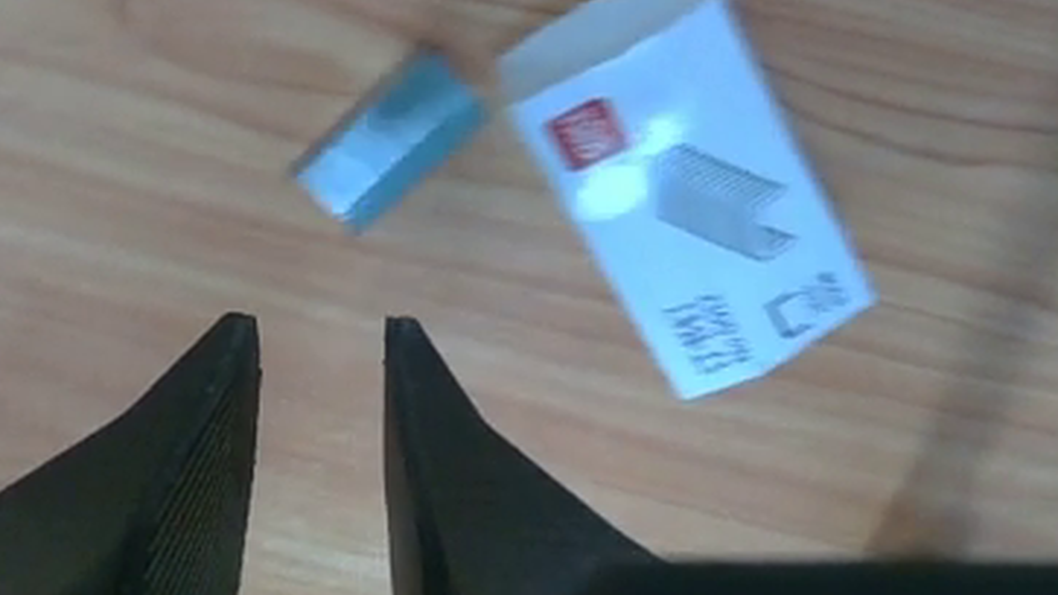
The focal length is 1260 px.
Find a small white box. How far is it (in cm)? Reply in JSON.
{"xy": [639, 97], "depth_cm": 15.8}
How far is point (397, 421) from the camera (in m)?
0.106
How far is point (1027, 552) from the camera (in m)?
0.217
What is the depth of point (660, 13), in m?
0.158
